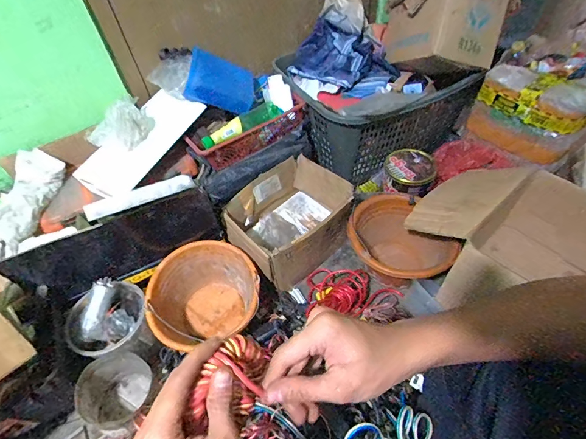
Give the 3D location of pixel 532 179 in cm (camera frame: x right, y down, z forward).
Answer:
(56.9, -9.5, 81.8)

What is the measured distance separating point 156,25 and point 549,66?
3.457ft

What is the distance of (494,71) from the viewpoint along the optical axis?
36.01 inches

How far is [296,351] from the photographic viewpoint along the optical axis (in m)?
0.276

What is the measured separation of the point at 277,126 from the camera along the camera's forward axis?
95.1 centimetres

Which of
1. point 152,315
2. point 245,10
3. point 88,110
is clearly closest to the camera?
point 152,315

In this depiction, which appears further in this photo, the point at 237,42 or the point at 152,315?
the point at 237,42

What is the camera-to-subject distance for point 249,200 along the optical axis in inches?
36.53

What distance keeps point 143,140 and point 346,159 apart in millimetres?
556

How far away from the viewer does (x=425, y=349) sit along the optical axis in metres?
0.286

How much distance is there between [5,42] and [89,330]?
655 millimetres

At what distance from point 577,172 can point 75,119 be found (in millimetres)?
1362

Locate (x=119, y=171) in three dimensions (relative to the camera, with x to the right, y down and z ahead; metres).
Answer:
(-0.411, -0.115, 0.813)

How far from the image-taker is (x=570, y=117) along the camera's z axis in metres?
0.808

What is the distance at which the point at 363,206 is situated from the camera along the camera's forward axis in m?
0.931

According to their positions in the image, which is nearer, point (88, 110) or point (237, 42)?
point (88, 110)

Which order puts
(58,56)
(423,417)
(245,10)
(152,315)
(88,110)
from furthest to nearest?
(245,10) → (88,110) → (58,56) → (152,315) → (423,417)

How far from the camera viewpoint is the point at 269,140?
3.159 ft

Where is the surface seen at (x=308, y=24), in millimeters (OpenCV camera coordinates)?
(47, -605, 1065)

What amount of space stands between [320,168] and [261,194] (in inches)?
7.03

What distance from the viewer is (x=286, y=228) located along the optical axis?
3.276 ft

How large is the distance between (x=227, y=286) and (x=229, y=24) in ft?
2.479
